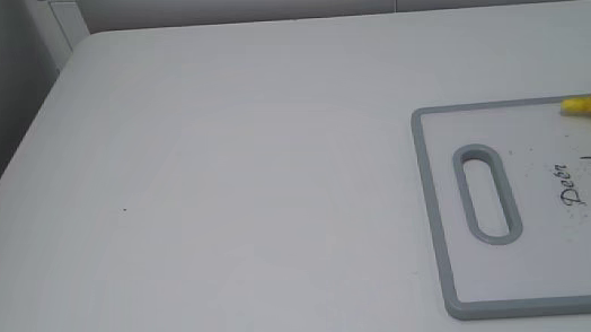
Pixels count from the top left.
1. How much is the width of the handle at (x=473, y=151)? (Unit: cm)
4 centimetres.
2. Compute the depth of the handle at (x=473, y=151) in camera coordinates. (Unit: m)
0.48 metres.
